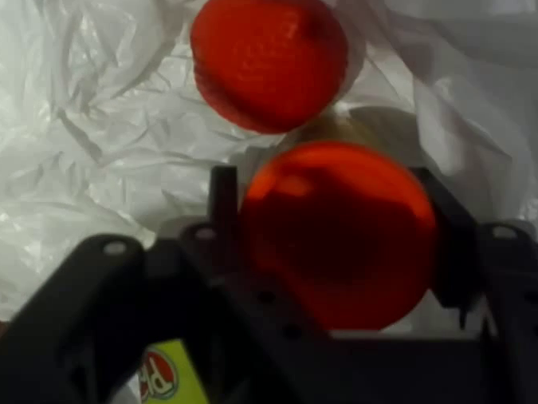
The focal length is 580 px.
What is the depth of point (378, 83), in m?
0.182
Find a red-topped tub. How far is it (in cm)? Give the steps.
Position in the image: (339, 255)
Edge pixels: (266, 164), (423, 296)
Span in the image = sqrt((423 - 266)**2 + (296 - 164)**2) = 205 px
Physical span ~ 5.1 cm
Depth = focal length * physical span / span in the image = 580 * 5.1 / 205 = 14.4 cm
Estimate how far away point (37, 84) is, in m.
0.196
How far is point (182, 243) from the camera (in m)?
0.122
